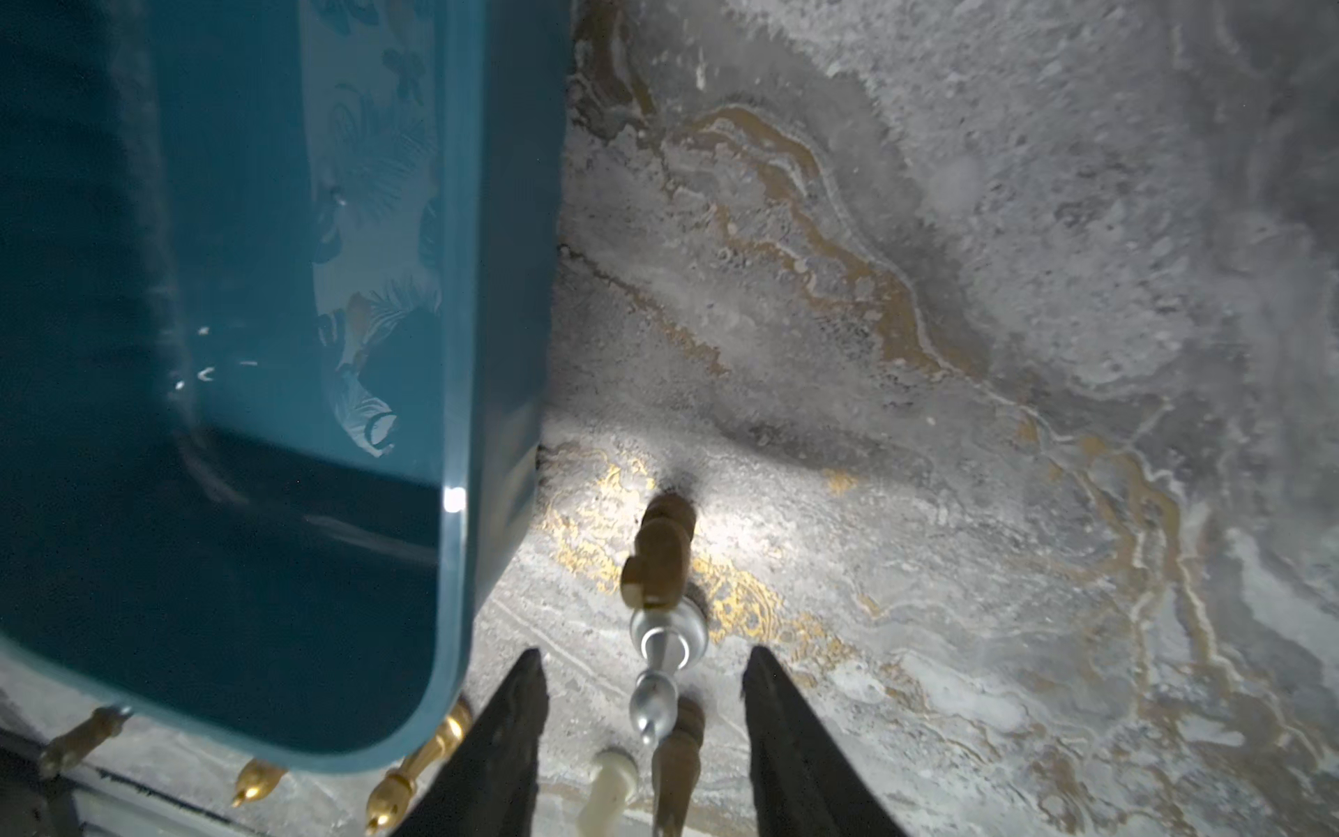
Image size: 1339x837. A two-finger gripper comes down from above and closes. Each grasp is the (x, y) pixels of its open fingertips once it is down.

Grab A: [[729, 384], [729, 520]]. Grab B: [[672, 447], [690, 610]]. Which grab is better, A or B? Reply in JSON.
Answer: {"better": "B", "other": "finger_hits_object"}

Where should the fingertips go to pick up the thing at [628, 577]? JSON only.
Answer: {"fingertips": [[616, 536], [718, 543]]}

